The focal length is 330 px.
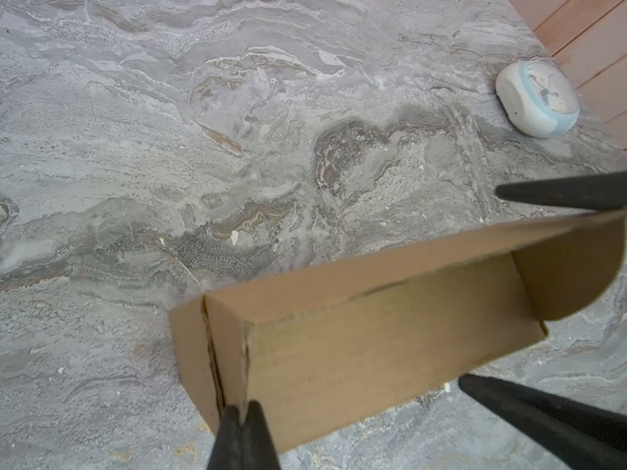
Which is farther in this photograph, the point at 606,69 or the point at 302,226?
the point at 606,69

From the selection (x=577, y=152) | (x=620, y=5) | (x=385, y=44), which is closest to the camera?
(x=385, y=44)

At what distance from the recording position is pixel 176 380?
231 mm

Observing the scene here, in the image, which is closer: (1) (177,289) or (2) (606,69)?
(1) (177,289)

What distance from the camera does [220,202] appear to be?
0.292 metres

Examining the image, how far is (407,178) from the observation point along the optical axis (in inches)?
15.80

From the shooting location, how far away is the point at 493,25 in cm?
59.6

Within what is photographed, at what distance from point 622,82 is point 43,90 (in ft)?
2.675

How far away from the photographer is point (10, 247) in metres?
0.205

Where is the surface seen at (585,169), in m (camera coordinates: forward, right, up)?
(0.549, 0.358, 0.085)

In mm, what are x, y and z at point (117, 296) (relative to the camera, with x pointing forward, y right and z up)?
(229, -149, -44)

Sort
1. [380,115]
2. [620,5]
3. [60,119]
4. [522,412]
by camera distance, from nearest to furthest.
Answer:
1. [522,412]
2. [60,119]
3. [380,115]
4. [620,5]

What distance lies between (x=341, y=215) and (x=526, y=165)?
11.52 inches

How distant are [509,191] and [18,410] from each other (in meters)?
0.289

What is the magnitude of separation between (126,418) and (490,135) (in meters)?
0.506

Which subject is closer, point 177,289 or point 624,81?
point 177,289

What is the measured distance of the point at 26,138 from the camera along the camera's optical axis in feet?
0.763

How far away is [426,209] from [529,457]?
22.5 centimetres

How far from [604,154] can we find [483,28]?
24.2 centimetres

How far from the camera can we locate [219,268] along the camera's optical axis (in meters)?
0.272

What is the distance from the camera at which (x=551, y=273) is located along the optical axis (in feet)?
0.550

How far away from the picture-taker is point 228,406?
0.089 metres

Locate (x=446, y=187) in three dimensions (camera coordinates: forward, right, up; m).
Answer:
(0.423, 0.144, 0.050)
